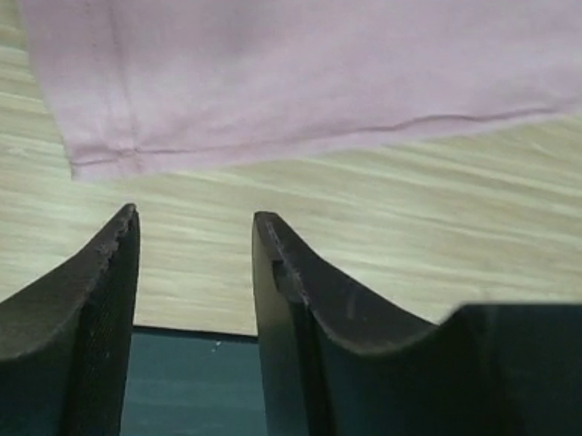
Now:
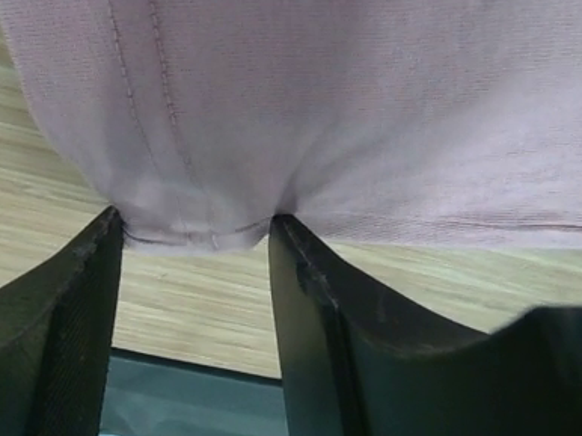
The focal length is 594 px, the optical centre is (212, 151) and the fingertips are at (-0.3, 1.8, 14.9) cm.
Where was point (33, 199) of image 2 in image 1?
[12, 159]
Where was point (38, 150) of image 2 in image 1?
[23, 113]
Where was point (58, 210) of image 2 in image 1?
[29, 167]
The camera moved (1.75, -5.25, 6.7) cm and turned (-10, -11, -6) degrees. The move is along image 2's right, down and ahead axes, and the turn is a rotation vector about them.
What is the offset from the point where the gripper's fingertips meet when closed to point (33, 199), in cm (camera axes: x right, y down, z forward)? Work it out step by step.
Match in image 1: (12, 159)
Lens distortion: small
Without the rotation = (12, 159) rotated by (10, 11, 6) degrees = (136, 42)
Parallax in y = 42 - 199 = -157 px
Pixels from centre = 42 - 151 = -109 px
Depth = (focal length * move down - pixels from centre * move ahead) / parallax = (594 * (-5.25) - (-109) * 6.7) / (-157) = (-3118.5 - (-730.3)) / (-157) = -2388.2 / (-157) = 15.2 cm
Right of the camera = (x - centre x) * depth / focal length = (33 - 212) * 15.2 / 594 = -4.6 cm
Down from the camera = (y - centre y) * depth / focal length = (199 - 151) * 15.2 / 594 = 1.2 cm
From the fingertips = (right, down, depth) - fingertips = (-4.6, 1.2, 15.2) - (-0.3, 1.8, 14.9) = (-4.3, -0.6, 0.3) cm
Would the fingertips close on that exact spot? maybe
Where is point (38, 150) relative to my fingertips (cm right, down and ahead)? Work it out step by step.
Match in image 1: (23, 113)
Lens distortion: small
Without the rotation = (23, 113) rotated by (10, 11, 6) degrees = (150, -3)
Parallax in y = -3 - 150 = -153 px
Pixels from centre = -3 - 151 = -154 px
Depth = (focal length * move down - pixels from centre * move ahead) / parallax = (594 * (-5.25) - (-154) * 6.7) / (-153) = (-3118.5 - (-1031.8)) / (-153) = -2086.7 / (-153) = 13.6 cm
Right of the camera = (x - centre x) * depth / focal length = (38 - 212) * 13.6 / 594 = -4.0 cm
Down from the camera = (y - centre y) * depth / focal length = (150 - 151) * 13.6 / 594 = 0.0 cm
From the fingertips = (right, down, depth) - fingertips = (-4.0, 0.0, 13.6) - (-0.3, 1.8, 14.9) = (-3.7, -1.8, -1.3) cm
Would the fingertips close on that exact spot? no
